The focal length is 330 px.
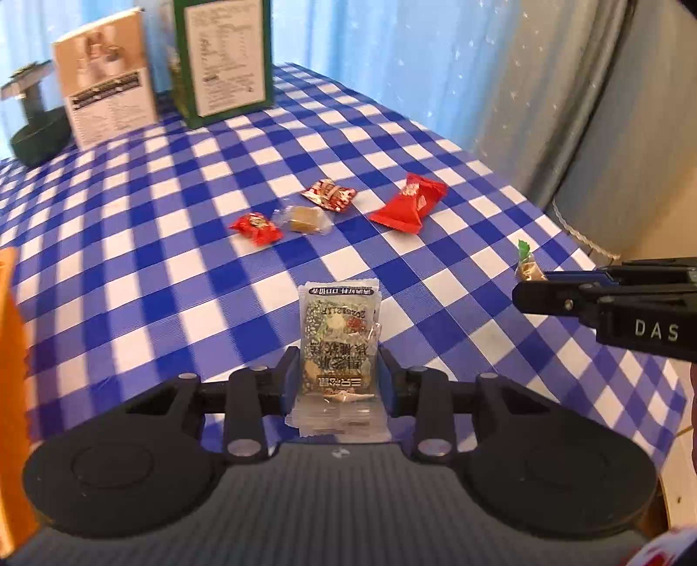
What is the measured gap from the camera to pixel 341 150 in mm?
344

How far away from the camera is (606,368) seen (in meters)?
0.194

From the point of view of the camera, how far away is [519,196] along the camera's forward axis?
325 mm

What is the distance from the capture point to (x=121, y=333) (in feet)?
0.624

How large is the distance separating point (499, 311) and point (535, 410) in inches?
6.76

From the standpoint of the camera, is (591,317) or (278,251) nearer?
(591,317)

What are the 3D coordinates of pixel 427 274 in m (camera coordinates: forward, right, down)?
(0.244, 0.067, -0.001)

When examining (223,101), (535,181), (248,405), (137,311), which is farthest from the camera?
(535,181)

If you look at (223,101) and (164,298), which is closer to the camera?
(164,298)

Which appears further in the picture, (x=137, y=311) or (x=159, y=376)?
(x=137, y=311)

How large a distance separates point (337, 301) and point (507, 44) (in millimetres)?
1030

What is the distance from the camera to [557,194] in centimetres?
101.4

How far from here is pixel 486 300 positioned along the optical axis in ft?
0.763

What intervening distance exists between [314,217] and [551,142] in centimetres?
108.0

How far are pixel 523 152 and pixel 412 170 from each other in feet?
2.984

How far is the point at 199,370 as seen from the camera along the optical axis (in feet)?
0.600

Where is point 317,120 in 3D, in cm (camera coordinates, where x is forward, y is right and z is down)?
(38.6, -2.9, -19.9)

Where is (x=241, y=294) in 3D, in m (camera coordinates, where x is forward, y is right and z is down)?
(0.221, -0.069, 0.013)

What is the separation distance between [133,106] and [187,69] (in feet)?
0.407

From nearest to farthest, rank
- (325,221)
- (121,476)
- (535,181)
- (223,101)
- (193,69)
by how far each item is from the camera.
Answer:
(121,476)
(325,221)
(193,69)
(223,101)
(535,181)

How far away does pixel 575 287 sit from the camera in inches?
5.19

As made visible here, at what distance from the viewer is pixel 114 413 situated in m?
0.062

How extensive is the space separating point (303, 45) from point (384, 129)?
421 millimetres
